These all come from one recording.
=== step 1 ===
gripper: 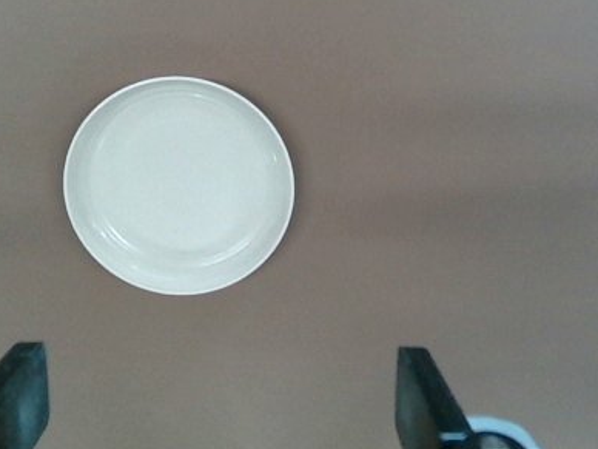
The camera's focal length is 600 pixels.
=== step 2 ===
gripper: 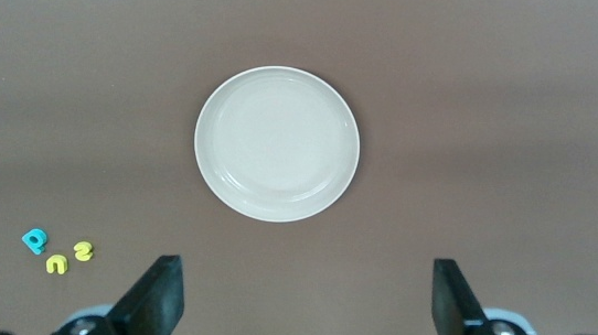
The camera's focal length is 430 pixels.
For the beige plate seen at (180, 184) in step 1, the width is 20.0 centimetres.
